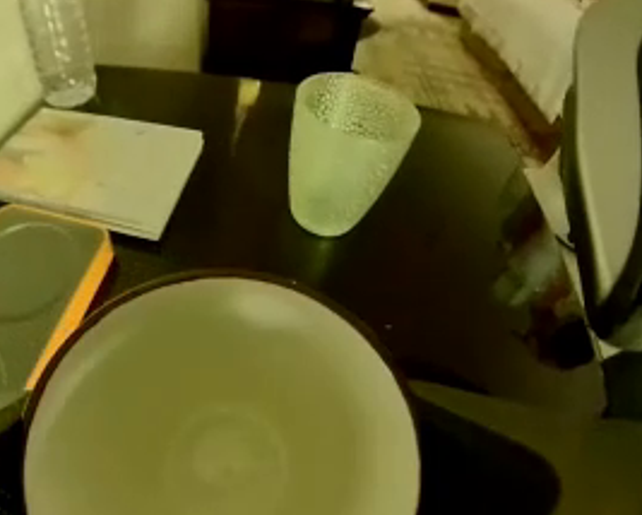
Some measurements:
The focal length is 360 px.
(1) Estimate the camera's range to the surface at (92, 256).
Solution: 19.7 cm
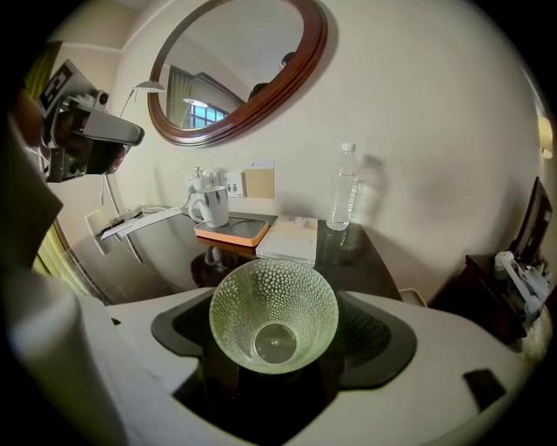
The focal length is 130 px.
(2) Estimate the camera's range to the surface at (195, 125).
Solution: 35.0 cm
